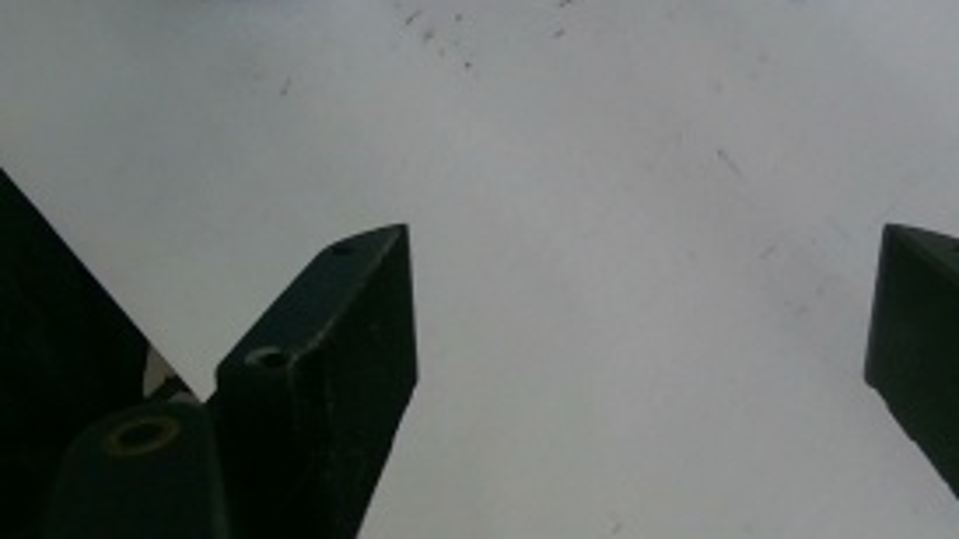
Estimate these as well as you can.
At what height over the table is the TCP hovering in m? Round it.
0.21 meters.
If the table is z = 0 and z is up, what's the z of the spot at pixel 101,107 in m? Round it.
0.00 meters.
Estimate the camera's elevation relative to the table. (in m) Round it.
0.32 meters.
